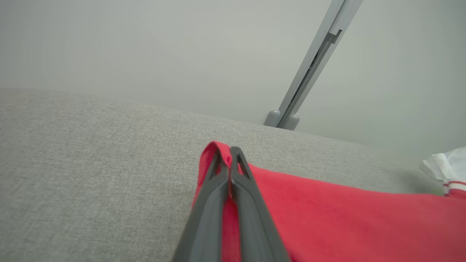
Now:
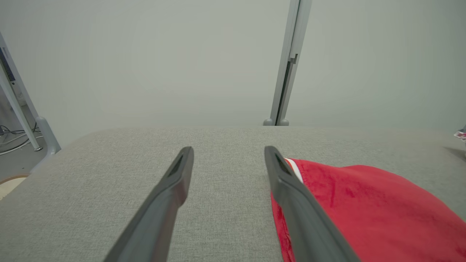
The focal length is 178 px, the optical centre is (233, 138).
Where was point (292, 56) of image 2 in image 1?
[334, 31]
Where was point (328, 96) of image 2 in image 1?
[356, 98]
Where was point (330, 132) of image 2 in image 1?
[387, 165]
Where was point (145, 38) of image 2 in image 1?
out of view
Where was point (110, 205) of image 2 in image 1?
out of view
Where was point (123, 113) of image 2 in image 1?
[74, 62]
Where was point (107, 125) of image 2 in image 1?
[50, 75]
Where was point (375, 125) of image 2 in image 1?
[390, 141]
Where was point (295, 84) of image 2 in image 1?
[323, 72]
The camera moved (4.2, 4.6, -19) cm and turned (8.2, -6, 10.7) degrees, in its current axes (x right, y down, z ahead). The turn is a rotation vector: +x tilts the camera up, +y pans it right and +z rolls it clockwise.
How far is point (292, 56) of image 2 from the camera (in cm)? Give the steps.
In image 1: (334, 31)
Lens distortion: small
With the camera's turn undone = (334, 31) rotated by (-8.2, 6, -10.7) degrees = (331, 40)
Parallax in x = 331 - 292 = 39 px
Pixels from centre = 331 - 233 = 98 px
Depth = (focal length × move right - pixels from centre × move ahead) / parallax = (178 × 4.2 - 98 × (-19)) / 39 = (747.6 - (-1862)) / 39 = 2609.6 / 39 = 66.9 cm
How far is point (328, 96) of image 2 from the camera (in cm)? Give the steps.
In image 1: (356, 98)
Lens distortion: small
With the camera's turn undone = (356, 98) rotated by (-8.2, 6, -10.7) degrees = (373, 97)
Parallax in x = 373 - 328 = 45 px
Pixels from centre = 373 - 233 = 140 px
Depth = (focal length × move right - pixels from centre × move ahead) / parallax = (178 × 4.2 - 140 × (-19)) / 45 = (747.6 - (-2660)) / 45 = 3407.6 / 45 = 75.7 cm
